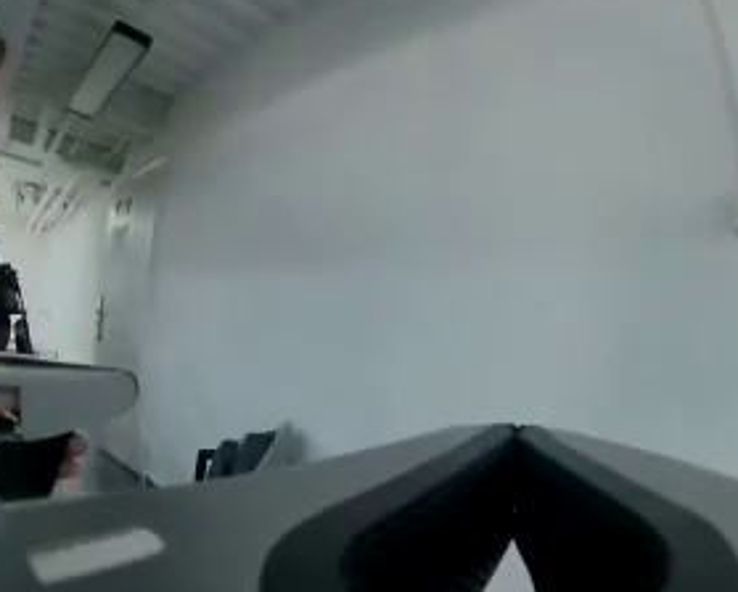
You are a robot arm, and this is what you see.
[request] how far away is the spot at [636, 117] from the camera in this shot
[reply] About 67 centimeters
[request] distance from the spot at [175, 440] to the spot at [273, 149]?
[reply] About 154 centimeters
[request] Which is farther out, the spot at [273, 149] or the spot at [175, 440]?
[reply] The spot at [175, 440]
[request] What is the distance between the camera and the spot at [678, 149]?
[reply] About 61 centimeters
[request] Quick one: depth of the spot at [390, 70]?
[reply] About 123 centimeters
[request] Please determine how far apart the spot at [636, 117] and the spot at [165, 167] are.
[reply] About 283 centimeters
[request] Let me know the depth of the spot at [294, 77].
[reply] About 165 centimeters
